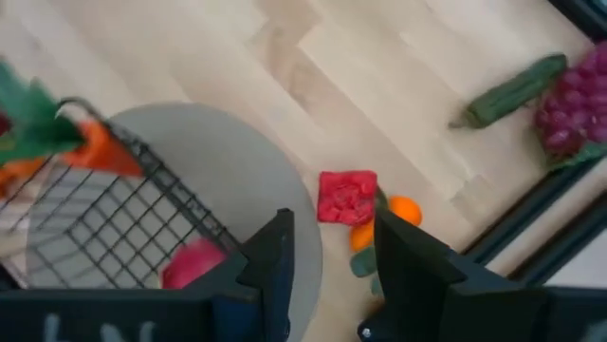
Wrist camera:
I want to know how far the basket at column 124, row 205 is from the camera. approximately 39 centimetres
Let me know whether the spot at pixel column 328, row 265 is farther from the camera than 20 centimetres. yes
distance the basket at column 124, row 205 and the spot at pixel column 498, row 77 approximately 49 centimetres
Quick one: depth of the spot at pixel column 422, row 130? approximately 36 centimetres
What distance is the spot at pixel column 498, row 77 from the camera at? approximately 35 centimetres
